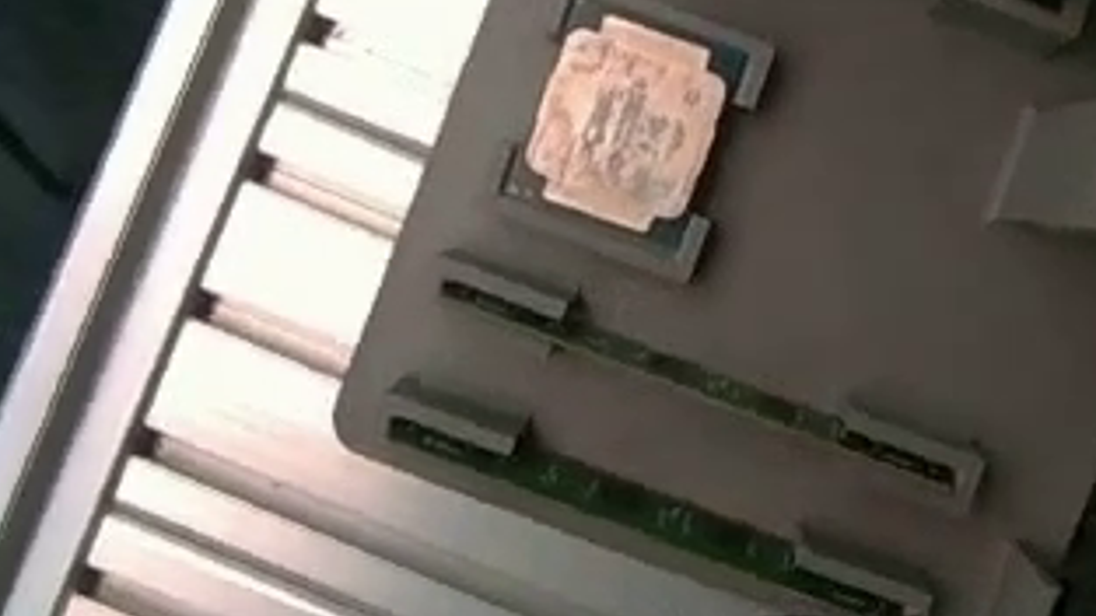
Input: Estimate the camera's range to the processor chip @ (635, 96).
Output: Approximately 0.347 m
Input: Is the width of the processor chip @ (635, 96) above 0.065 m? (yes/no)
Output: No
